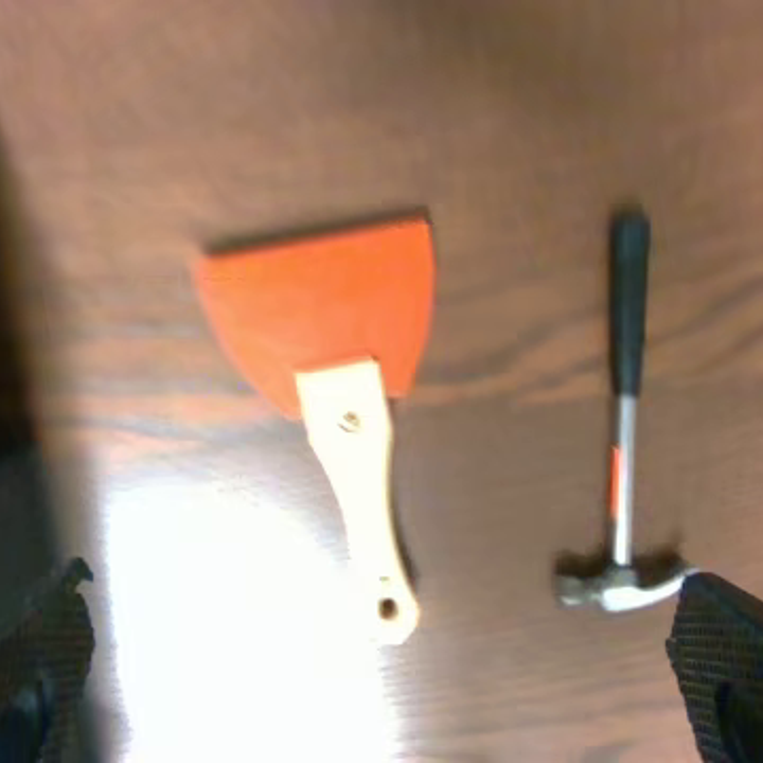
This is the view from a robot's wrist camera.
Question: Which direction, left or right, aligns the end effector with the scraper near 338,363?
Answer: Left

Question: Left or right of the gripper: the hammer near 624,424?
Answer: Right

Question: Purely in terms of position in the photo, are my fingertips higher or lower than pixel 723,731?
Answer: Higher

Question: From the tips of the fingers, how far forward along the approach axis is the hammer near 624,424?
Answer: 20.7 cm

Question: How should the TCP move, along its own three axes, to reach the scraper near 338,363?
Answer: Left 1.7 cm, then down 4.6 cm, then forward 20.0 cm

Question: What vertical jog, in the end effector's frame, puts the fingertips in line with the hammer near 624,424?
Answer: Down 7.9 cm

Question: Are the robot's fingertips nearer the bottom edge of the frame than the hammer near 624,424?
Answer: Yes

